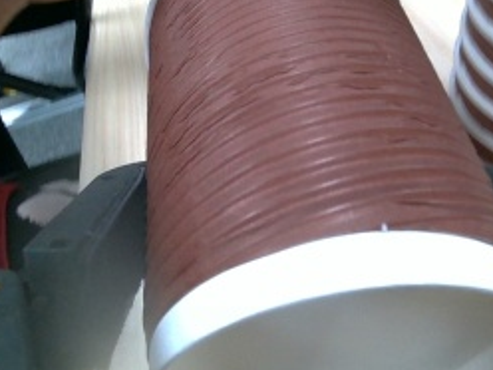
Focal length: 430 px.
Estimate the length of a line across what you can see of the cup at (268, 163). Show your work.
True span ≈ 5.7 cm
Endpoints: (148, 163), (482, 163)
Span in pixels = 482 - 148 = 334 px
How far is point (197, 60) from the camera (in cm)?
8.0
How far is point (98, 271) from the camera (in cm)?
6.7
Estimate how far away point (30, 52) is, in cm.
146.0
